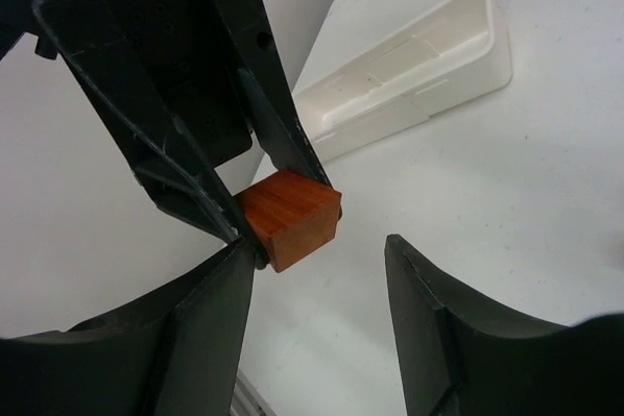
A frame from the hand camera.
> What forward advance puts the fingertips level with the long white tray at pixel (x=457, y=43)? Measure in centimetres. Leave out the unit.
33.0
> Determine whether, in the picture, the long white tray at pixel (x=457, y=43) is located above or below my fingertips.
above
